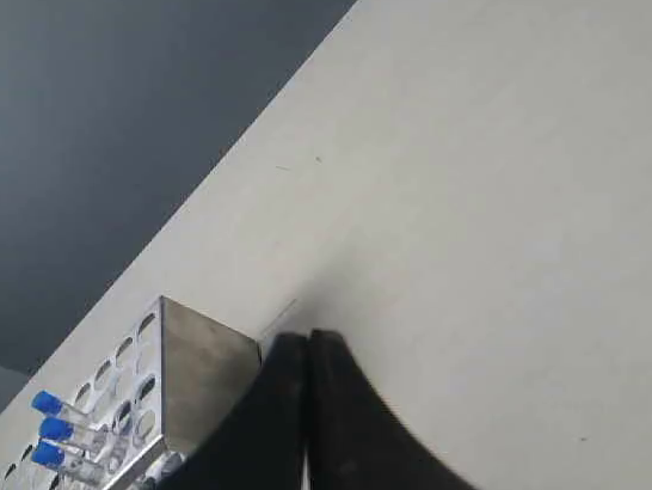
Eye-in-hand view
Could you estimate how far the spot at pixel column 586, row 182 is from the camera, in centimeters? 30.1 centimeters.
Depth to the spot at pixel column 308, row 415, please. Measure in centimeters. 10.0 centimeters.
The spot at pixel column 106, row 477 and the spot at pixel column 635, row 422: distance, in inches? 11.1 inches.
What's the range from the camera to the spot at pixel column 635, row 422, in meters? 0.234 meters.
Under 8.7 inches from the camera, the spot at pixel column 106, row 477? No.
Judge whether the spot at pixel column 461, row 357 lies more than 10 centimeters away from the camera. Yes.
